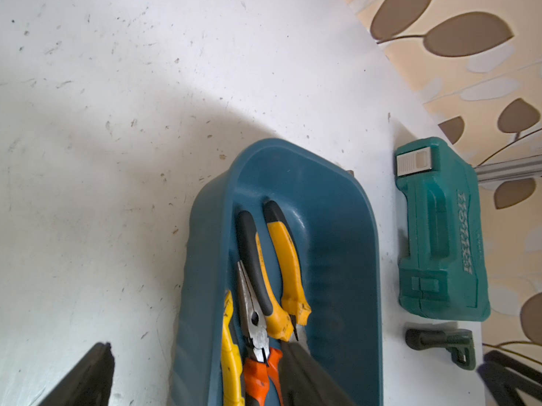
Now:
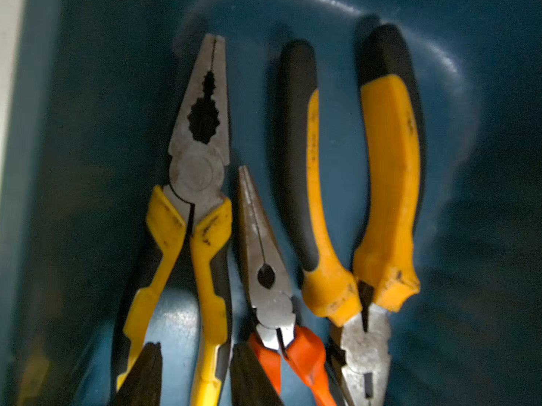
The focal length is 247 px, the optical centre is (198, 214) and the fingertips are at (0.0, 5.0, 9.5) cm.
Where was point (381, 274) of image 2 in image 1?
[296, 307]
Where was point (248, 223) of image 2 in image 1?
[245, 291]
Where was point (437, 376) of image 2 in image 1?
[329, 352]
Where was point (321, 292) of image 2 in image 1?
[276, 324]
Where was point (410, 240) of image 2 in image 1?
[302, 288]
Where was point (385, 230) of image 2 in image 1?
[292, 286]
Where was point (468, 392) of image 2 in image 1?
[340, 352]
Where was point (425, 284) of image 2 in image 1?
[312, 307]
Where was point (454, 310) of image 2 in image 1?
[324, 317]
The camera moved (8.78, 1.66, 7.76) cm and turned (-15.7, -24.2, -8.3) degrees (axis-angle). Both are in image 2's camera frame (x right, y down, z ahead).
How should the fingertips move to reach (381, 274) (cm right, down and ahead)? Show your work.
In image 1: (296, 307)
Lens distortion: small, but non-square pixels can throw off triangulation
Depth ~ 10.4 cm
Right of the camera ~ 7.7 cm
Down from the camera ~ 2.3 cm
Offset = (right, down, depth) - fingertips = (7.7, 2.3, 10.4) - (0.0, 5.0, 9.5) = (7.7, -2.7, 0.9) cm
Between the fingers? no
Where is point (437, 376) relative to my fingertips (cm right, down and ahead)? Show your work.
In image 1: (329, 352)
Lens distortion: small, but non-square pixels can throw off triangulation
Depth ~ 10.3 cm
Right of the camera ~ 10.0 cm
Down from the camera ~ 6.3 cm
Offset = (right, down, depth) - fingertips = (10.0, 6.3, 10.3) - (0.0, 5.0, 9.5) = (10.0, 1.3, 0.8) cm
Between the fingers? no
